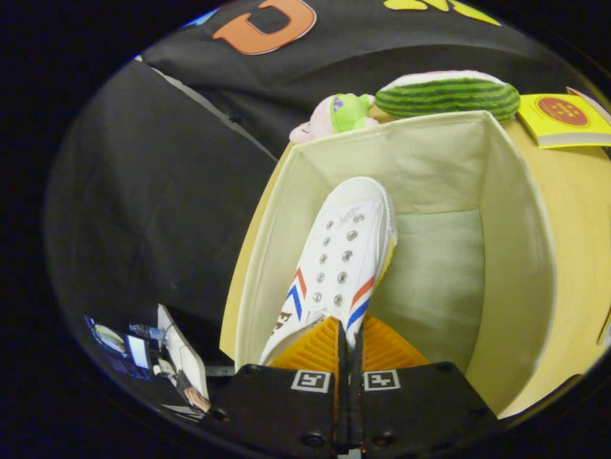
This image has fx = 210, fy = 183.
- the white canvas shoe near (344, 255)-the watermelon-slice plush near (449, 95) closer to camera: the white canvas shoe
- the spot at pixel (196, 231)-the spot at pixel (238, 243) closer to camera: the spot at pixel (196, 231)
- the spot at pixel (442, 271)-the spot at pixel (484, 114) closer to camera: the spot at pixel (484, 114)
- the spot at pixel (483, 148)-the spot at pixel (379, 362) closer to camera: the spot at pixel (379, 362)
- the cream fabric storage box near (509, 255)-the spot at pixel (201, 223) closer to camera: the cream fabric storage box near (509, 255)
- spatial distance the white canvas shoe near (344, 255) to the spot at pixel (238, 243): 0.859 m
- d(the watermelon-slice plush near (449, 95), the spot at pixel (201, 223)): 0.926 m
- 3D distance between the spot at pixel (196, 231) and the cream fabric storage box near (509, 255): 0.941 m
